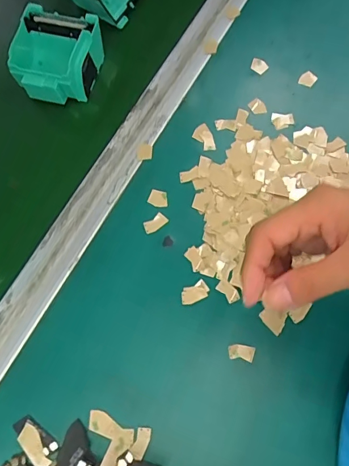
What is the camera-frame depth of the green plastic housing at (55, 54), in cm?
40.3
